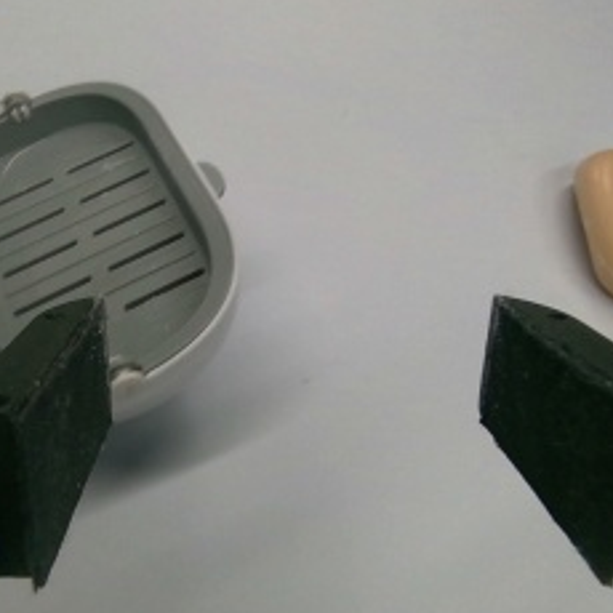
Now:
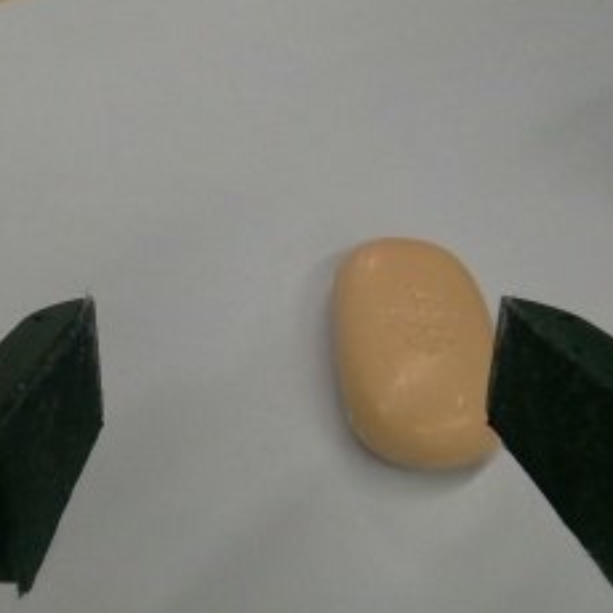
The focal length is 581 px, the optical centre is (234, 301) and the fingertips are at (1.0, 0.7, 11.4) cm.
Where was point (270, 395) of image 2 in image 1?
[524, 250]
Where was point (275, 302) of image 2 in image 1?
[519, 190]
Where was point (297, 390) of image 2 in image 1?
[545, 250]
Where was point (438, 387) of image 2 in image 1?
out of view
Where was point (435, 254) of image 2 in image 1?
out of view
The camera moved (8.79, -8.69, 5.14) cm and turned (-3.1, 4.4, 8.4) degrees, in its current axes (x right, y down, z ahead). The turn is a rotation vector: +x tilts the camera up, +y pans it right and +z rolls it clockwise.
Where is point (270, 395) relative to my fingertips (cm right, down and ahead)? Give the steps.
Same point in image 1: (524, 250)
Lens distortion: small
Without the rotation = (524, 250) rotated by (3.1, -4.4, -8.4) degrees = (460, 183)
Disparity in y = 183 − 395 = -212 px
Pixels from centre = 183 − 301 = -118 px
Depth = (focal length × move down − pixels from centre × move ahead) / disparity = (581 × (-8.69) − (-118) × 5.14) / (-212) = (-5048.89 − (-606.52)) / (-212) = -4442.37 / (-212) = 21.0 cm
Right of the camera = (x − centre x) × depth / focal length = (270 − 234) × 21.0 / 581 = 1.3 cm
Down from the camera = (y − centre y) × depth / focal length = (395 − 301) × 21.0 / 581 = 3.4 cm
Offset = (right, down, depth) − fingertips = (1.3, 3.4, 21.0) − (1.0, 0.7, 11.4) = (0.3, 2.7, 9.6) cm
Between the fingers? no
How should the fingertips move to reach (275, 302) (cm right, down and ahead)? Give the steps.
Same point in image 1: (519, 190)
Lens distortion: small
Without the rotation = (519, 190) rotated by (3.1, -4.4, -8.4) degrees = (448, 125)
Disparity in y = 125 − 302 = -177 px
Pixels from centre = 125 − 301 = -176 px
Depth = (focal length × move down − pixels from centre × move ahead) / disparity = (581 × (-8.69) − (-176) × 5.14) / (-177) = (-5048.89 − (-904.64)) / (-177) = -4144.25 / (-177) = 23.4 cm
Right of the camera = (x − centre x) × depth / focal length = (275 − 234) × 23.4 / 581 = 1.7 cm
Down from the camera = (y − centre y) × depth / focal length = (302 − 301) × 23.4 / 581 = 0.0 cm
Offset = (right, down, depth) − fingertips = (1.7, 0.0, 23.4) − (1.0, 0.7, 11.4) = (0.7, -0.7, 12.0) cm
Between the fingers? no
